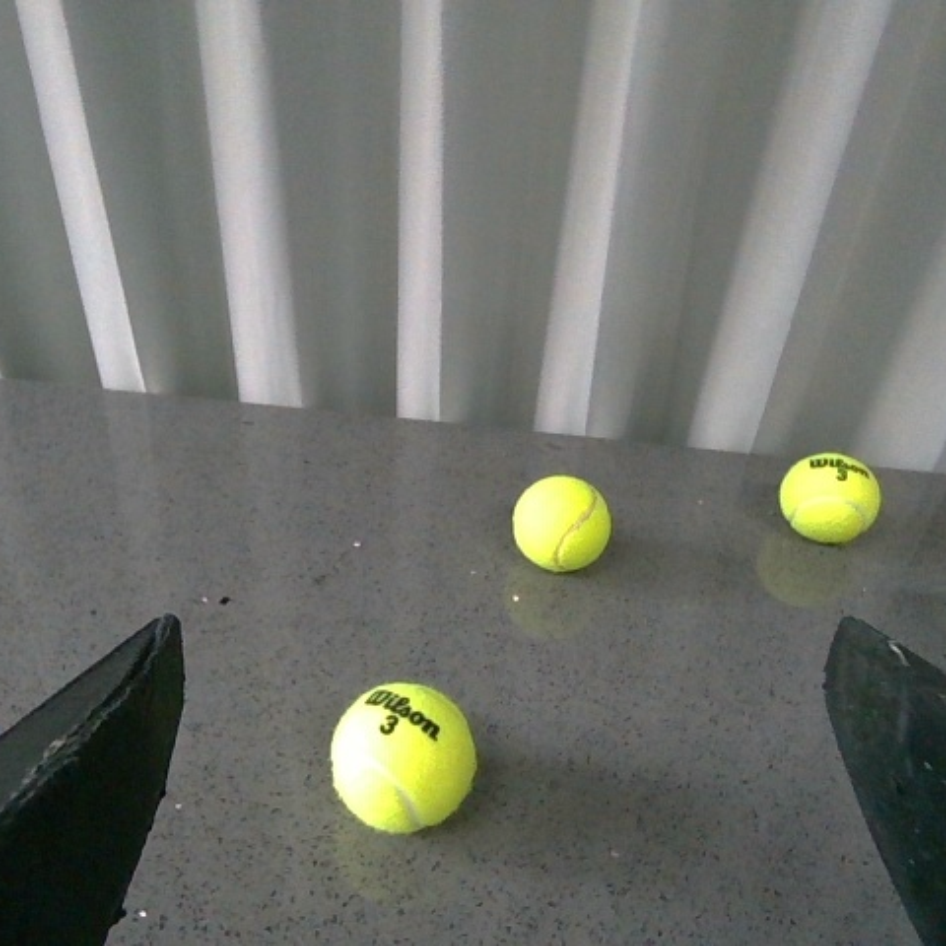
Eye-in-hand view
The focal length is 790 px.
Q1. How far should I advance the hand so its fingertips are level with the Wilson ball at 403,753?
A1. about 16.2 cm

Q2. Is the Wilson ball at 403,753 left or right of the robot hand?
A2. left

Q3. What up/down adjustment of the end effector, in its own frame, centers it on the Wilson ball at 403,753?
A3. down: 20.4 cm

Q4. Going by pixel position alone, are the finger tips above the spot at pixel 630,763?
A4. yes

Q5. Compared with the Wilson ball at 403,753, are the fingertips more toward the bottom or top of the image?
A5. top

